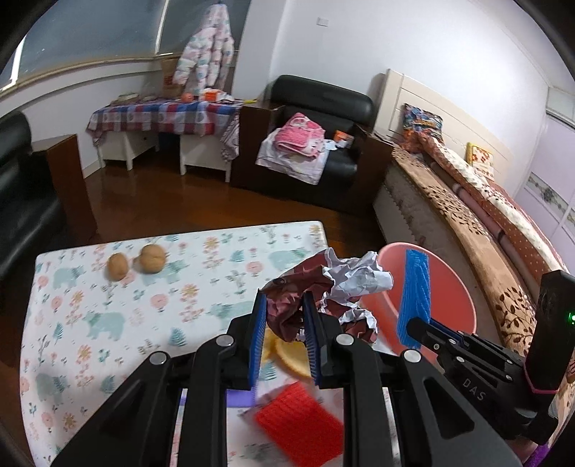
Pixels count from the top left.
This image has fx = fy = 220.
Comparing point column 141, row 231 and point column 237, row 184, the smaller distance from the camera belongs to point column 141, row 231.
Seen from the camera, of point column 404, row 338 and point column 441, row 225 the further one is point column 441, row 225.
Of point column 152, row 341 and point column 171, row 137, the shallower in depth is point column 152, row 341.
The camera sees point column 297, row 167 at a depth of one thousand one hundred eighty-two millimetres.
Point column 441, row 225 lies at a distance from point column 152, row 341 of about eight hundred ninety-five millimetres.
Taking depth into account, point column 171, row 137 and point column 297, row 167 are one thousand two hundred seventy-six millimetres apart.
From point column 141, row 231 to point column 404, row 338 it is one thousand one hundred eighty-seven millimetres.
